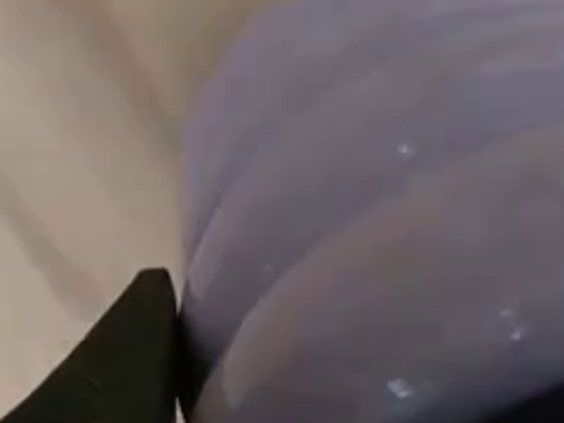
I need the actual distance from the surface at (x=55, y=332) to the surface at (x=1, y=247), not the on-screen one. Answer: 0.025 m
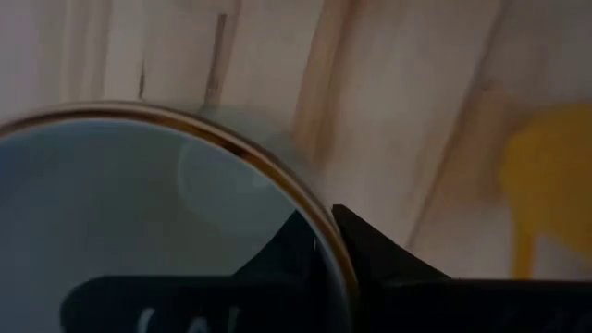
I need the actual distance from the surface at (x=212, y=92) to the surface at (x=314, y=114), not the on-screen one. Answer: 0.062 m
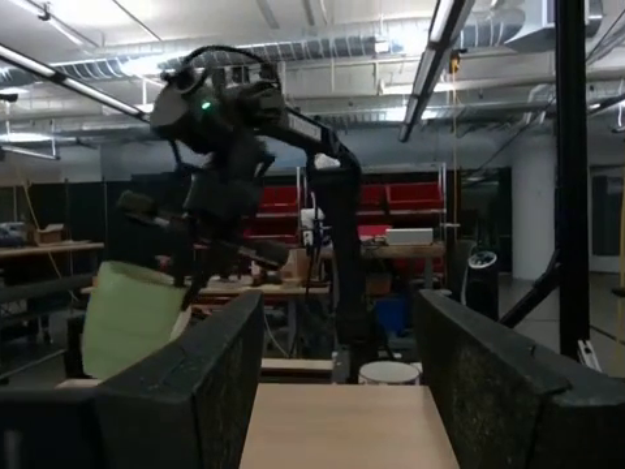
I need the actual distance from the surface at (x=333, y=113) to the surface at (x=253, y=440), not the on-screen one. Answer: 4.594 m
